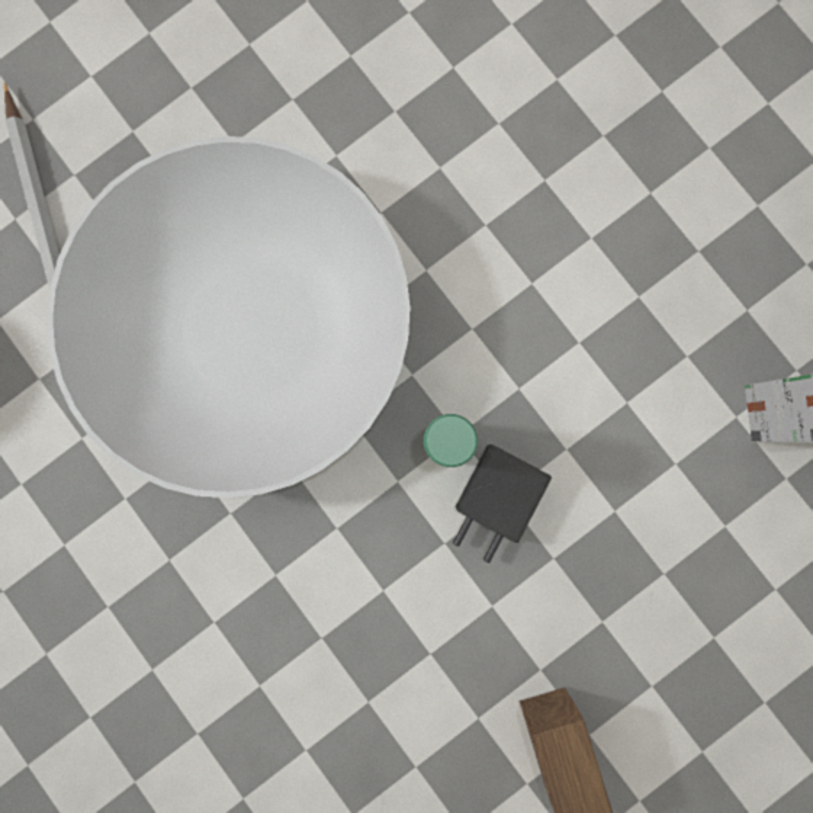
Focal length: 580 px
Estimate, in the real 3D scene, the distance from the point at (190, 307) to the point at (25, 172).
Roughly 12.5 cm
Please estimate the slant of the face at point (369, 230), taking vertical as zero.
Roughly 31 degrees
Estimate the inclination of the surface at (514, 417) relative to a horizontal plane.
Roughly 0 degrees
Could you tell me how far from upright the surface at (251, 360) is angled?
Roughly 90 degrees
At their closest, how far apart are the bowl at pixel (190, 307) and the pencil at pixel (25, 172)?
Roughly 2.8 cm
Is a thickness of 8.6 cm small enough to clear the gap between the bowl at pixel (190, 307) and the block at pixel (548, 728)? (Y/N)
Y
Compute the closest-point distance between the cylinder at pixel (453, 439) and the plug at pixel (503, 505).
Roughly 1.1 cm
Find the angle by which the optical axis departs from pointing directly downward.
Roughly 4 degrees
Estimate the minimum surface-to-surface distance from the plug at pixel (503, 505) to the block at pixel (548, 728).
Roughly 7.9 cm
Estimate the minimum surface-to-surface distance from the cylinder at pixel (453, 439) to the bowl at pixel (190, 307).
Roughly 2.4 cm
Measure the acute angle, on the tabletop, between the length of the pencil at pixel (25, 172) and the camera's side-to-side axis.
Roughly 73 degrees
